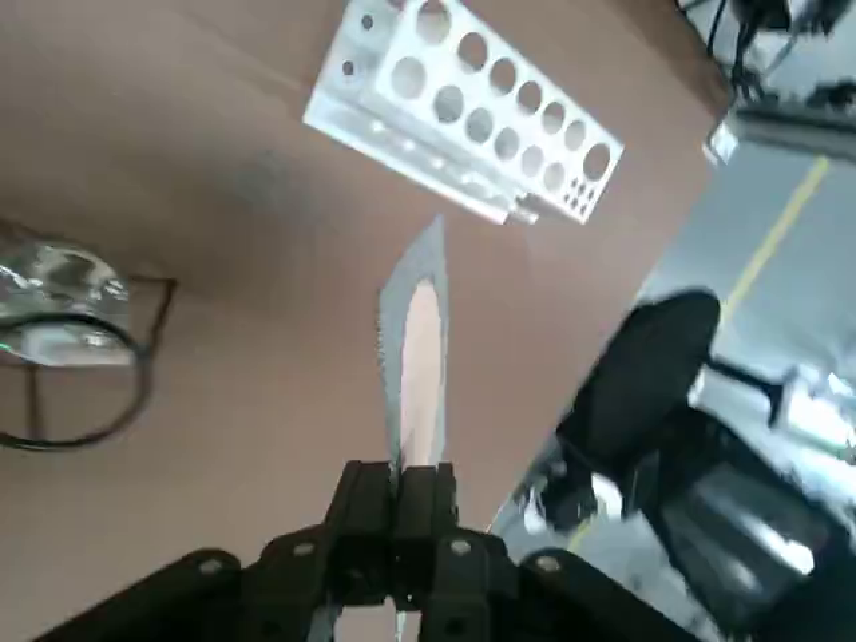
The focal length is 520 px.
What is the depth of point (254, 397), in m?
0.463
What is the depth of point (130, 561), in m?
0.475
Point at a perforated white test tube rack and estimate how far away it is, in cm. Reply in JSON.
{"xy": [420, 87], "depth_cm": 31.1}
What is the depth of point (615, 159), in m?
0.424
